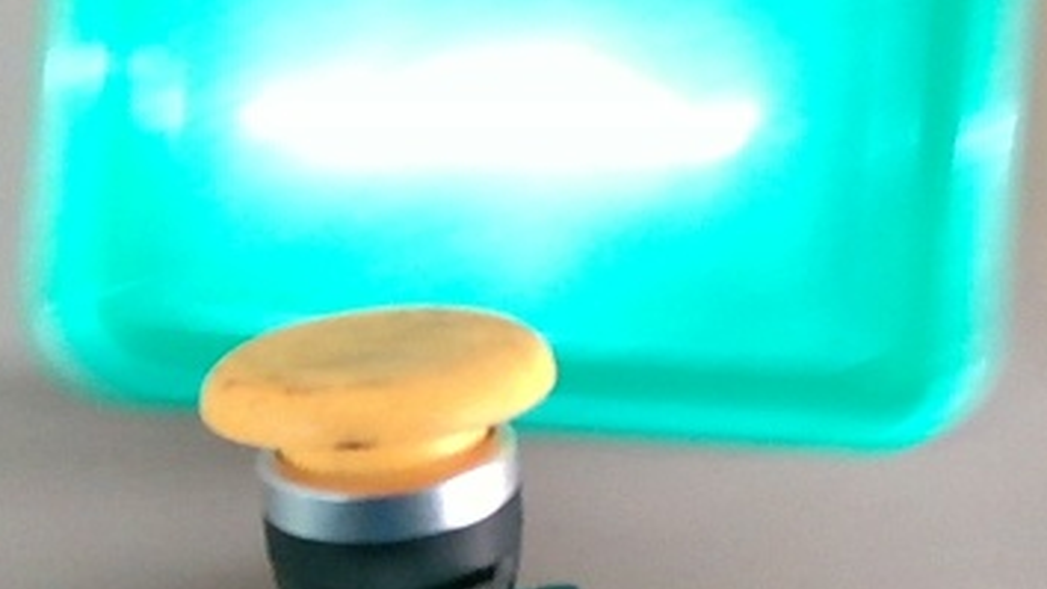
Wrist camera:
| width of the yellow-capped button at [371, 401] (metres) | 0.04 |
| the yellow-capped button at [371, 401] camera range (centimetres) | 13 |
